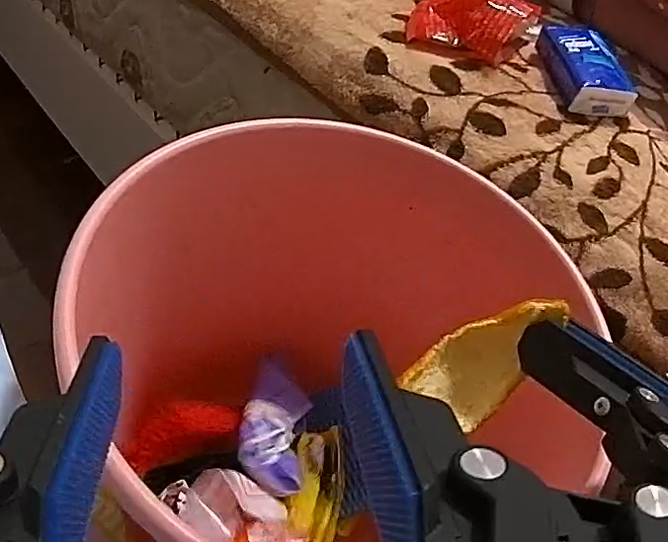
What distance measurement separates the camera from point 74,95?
72.5 centimetres

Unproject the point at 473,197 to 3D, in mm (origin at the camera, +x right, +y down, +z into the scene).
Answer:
(71, -35, 299)

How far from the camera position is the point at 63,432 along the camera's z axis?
85 millimetres

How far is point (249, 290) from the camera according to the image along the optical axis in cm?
33.2

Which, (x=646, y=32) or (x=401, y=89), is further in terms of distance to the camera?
(x=646, y=32)

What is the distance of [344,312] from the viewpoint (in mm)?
357

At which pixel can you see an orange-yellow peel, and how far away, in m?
(477, 362), 0.203 m

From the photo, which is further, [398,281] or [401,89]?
[401,89]

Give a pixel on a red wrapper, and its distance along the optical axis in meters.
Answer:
(472, 17), 0.401 meters

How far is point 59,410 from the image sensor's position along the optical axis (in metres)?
0.090

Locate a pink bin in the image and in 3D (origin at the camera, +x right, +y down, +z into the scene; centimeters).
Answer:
(290,224), at (-2.3, -2.4, 31.3)

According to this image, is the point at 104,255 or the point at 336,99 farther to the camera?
the point at 336,99

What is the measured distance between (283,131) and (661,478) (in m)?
0.223

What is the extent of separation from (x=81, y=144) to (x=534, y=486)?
2.668ft

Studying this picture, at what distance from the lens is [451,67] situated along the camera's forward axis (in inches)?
15.71

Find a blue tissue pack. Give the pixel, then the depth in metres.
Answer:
[586,66], 0.388 metres

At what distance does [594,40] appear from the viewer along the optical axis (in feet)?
1.347

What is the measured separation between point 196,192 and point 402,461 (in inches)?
8.04

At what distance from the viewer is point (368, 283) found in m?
0.341

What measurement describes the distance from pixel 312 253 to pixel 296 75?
16.3 centimetres

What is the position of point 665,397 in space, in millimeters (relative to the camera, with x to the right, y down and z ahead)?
(100, 40, 161)
